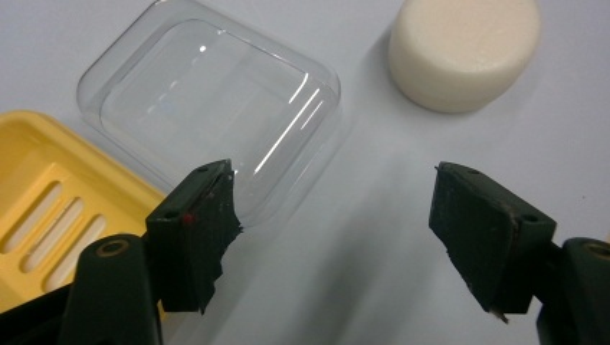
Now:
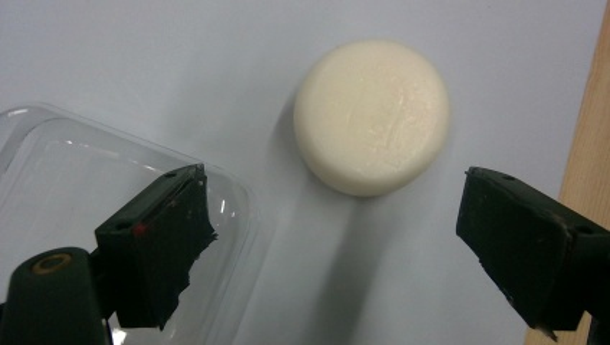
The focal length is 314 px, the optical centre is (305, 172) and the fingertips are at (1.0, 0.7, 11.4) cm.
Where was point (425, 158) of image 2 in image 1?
[512, 65]
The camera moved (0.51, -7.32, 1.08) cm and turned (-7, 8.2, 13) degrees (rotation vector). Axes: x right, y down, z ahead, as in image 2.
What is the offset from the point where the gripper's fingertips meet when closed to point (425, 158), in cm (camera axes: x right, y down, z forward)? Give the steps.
In image 1: (512, 65)
Lens distortion: small
Corrected for the turn = (512, 65) rotated by (7, -8.2, -13) degrees = (431, -9)
Parallax in y = -9 − 158 = -167 px
Pixels from centre = -9 − 172 = -181 px
Depth = (focal length × move down − pixels from centre × move ahead) / parallax = (314 × (-7.32) − (-181) × 1.08) / (-167) = (-2298.48 − (-195.48)) / (-167) = -2103 / (-167) = 12.6 cm
Right of the camera = (x − centre x) × depth / focal length = (425 − 305) × 12.6 / 314 = 4.8 cm
Down from the camera = (y − centre y) × depth / focal length = (158 − 172) × 12.6 / 314 = -0.6 cm
From the fingertips = (right, down, depth) − fingertips = (4.8, -0.6, 12.6) − (1.0, 0.7, 11.4) = (3.8, -1.3, 1.2) cm
If I closed now, would that point be between the fingertips? no
